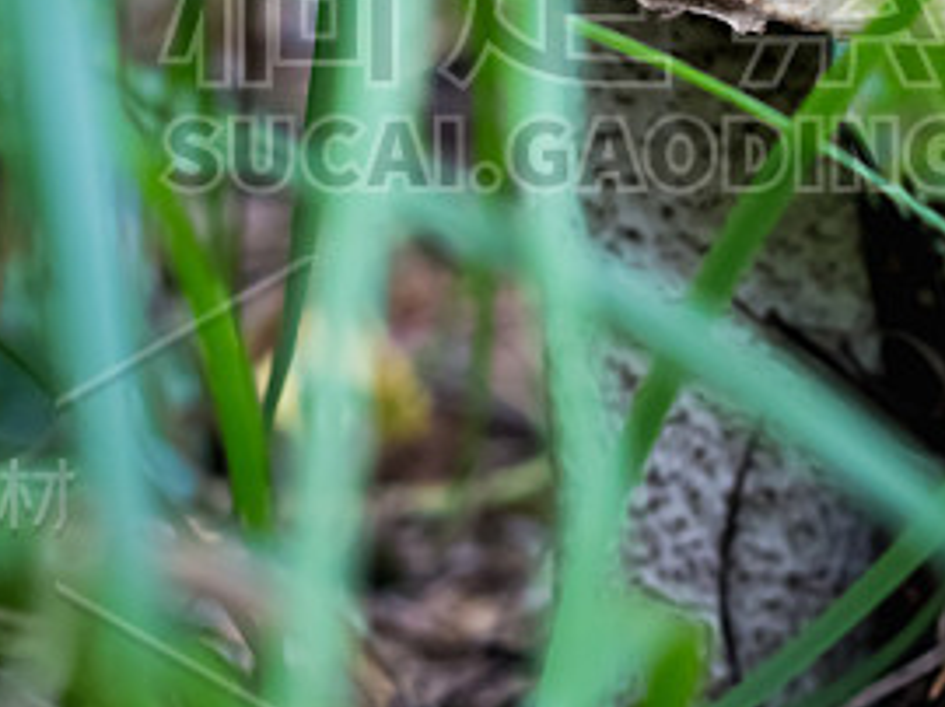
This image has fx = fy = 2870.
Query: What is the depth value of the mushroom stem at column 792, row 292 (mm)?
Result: 309mm
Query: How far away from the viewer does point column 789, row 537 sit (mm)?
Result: 314mm
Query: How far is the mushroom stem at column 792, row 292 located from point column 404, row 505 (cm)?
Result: 9.6cm
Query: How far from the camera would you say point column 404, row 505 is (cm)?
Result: 38.3cm
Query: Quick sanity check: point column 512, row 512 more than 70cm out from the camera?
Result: no
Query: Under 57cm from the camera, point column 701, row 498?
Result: yes
